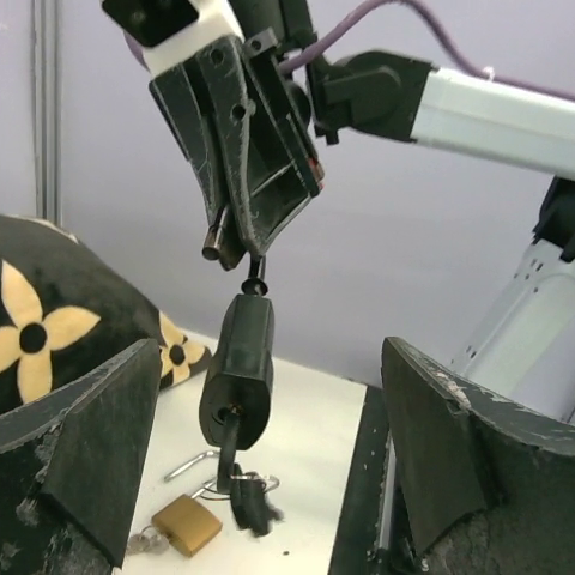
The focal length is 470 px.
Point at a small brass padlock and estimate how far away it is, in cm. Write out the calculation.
Position in the image: (186, 521)
Edges: (169, 504), (206, 544)
Span in pixels = √((206 − 169)² + (544 − 504)²) = 54 px
Actual span ≈ 5.6 cm
Distance = focal length × actual span / span in pixels = 470 × 5.6 / 54 = 48.7 cm
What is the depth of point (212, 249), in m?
0.217
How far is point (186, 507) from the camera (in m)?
0.477
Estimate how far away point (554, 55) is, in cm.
61.7
